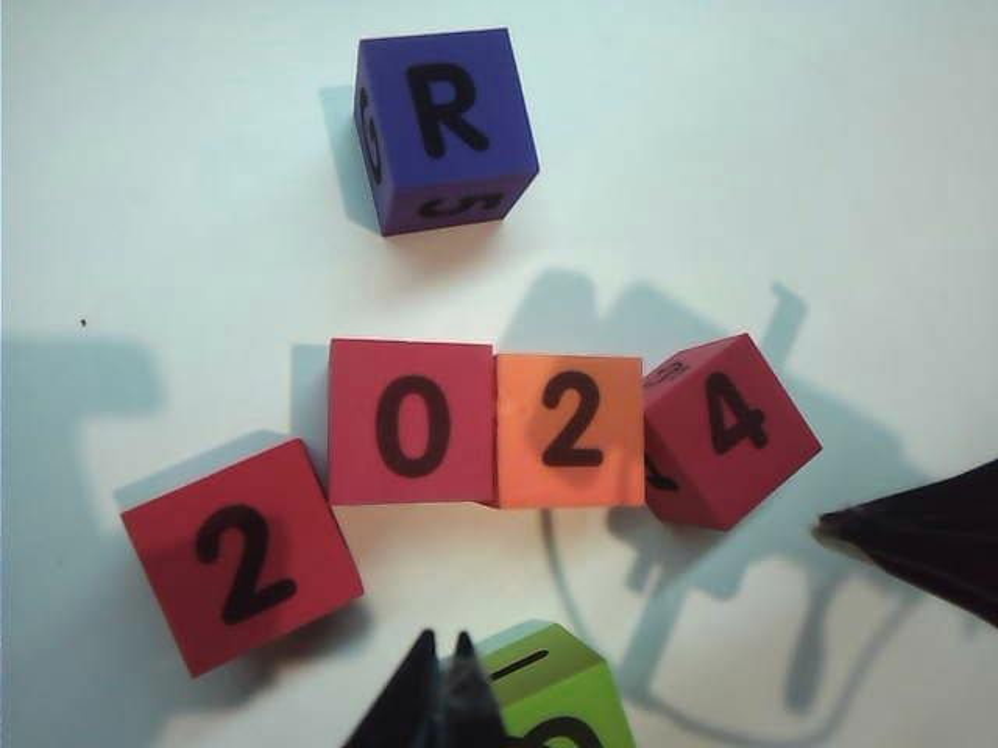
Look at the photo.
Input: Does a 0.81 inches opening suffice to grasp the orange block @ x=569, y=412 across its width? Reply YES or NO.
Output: NO
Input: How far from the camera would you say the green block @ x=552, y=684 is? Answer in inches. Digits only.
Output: 8.7
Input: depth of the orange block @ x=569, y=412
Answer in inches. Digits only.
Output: 9.1
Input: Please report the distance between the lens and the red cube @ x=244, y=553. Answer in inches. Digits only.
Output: 7.9
